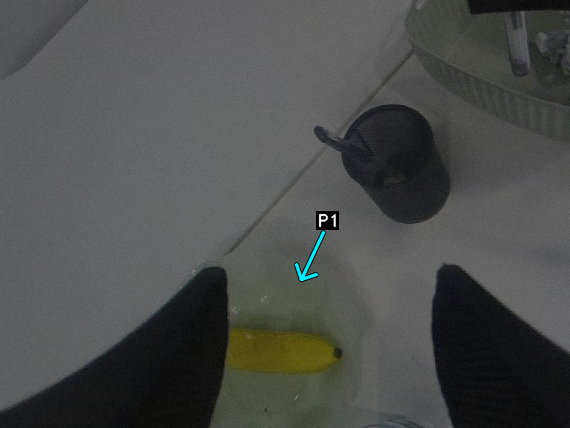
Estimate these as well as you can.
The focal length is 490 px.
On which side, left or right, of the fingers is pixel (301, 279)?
That's left.
